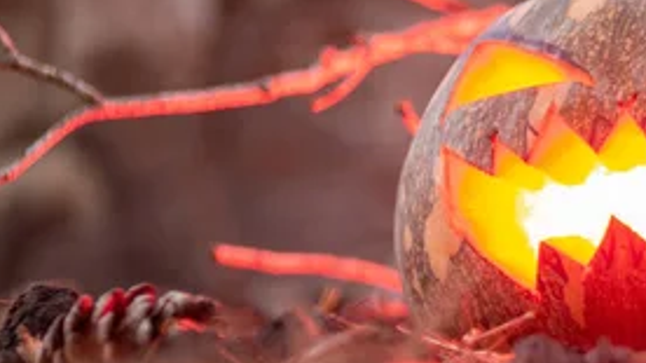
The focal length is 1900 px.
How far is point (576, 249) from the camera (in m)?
0.629
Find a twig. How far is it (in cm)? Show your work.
Position in the image: (310, 265)
Edges: (214, 254), (399, 277)
Apparent span = √((399 - 214)² + (277 - 254)²) = 186 px
Actual span ≈ 7.3 cm
Depth = focal length × actual span / apparent span = 1900 × 7.3 / 186 = 74.6 cm
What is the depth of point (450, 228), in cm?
64.6
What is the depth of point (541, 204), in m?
0.639
